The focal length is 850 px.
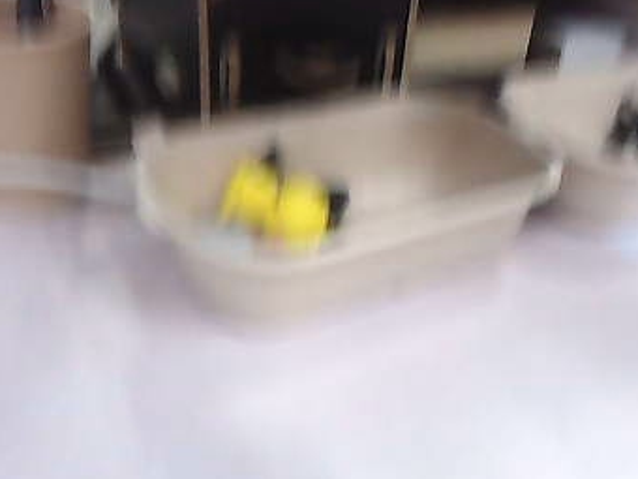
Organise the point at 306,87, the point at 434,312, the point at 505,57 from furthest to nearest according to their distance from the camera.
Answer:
1. the point at 505,57
2. the point at 306,87
3. the point at 434,312

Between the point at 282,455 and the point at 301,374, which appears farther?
the point at 301,374

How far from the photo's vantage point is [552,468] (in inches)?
11.45

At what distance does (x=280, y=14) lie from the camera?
39.1cm

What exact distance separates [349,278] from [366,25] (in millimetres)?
141

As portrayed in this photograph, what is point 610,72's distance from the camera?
0.484 meters

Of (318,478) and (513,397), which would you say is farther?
(513,397)

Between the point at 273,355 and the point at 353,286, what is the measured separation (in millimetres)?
42

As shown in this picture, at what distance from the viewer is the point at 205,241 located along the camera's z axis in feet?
1.029

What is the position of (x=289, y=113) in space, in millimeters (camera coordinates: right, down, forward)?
(-14, -61, 412)

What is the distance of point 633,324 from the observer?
1.194ft

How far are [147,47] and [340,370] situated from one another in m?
0.246

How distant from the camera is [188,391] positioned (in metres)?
0.314

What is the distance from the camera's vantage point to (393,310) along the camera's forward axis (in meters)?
0.362

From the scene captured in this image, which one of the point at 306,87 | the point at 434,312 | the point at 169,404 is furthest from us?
the point at 306,87

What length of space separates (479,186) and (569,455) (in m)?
0.166

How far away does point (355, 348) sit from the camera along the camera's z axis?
1.113 feet

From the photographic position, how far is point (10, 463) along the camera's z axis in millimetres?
282

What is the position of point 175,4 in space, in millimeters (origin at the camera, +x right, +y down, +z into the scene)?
(-69, -113, 416)

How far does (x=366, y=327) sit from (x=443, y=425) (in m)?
0.061

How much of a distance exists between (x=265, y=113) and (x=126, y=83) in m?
0.159

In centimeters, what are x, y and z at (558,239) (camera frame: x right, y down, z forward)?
(11.8, 0.0, 41.9)

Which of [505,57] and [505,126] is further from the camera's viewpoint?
[505,57]
